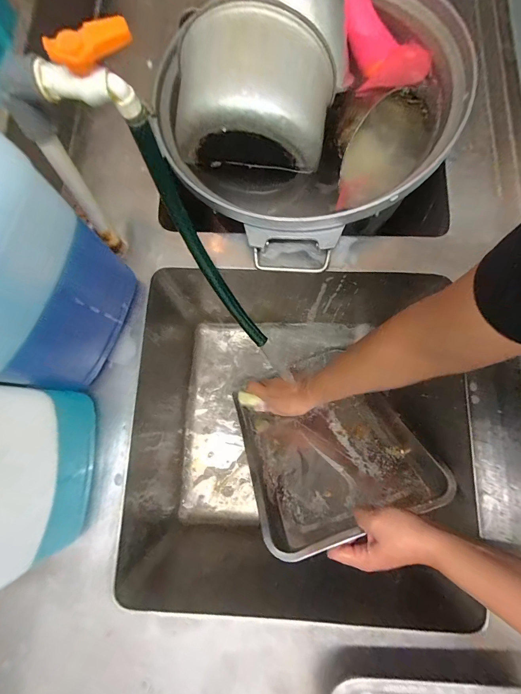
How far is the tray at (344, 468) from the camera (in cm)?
58.6
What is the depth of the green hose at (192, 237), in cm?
42.4
